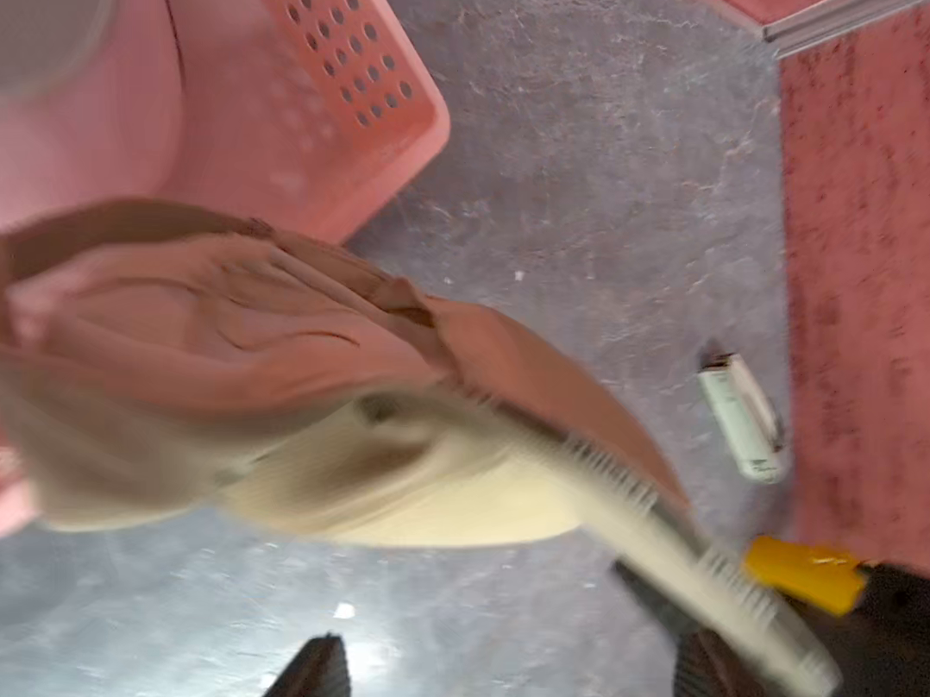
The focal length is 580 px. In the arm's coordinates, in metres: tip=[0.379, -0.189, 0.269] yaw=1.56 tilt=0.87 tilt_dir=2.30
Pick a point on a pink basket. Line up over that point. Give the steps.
Pink basket: pixel (314, 110)
Spot straight below the gripper: (170, 471)
Gap right in the picture ≈ 0.064 m
Gap up in the picture ≈ 0.185 m
Picture right, in the arm's axes = (cos(yaw), sin(yaw)) = (cos(1.56), sin(1.56)) = (0.011, 1.000)
Picture up, in the arm's axes = (-sin(yaw), cos(yaw)) = (-1.000, 0.011)
Move = gap right × picture right + gap up × picture up = 0.064 × (0.011, 1.000) + 0.185 × (-1.000, 0.011) = (-0.184, 0.066) m
Goal = tip + move = (0.379, -0.189) + (-0.184, 0.066) = (0.195, -0.123) m
Distance to move = √((-0.184)² + 0.066²) = 0.195 m
Already lined up (within 0.02 m)? 0.195 ≥ 0.02, so no
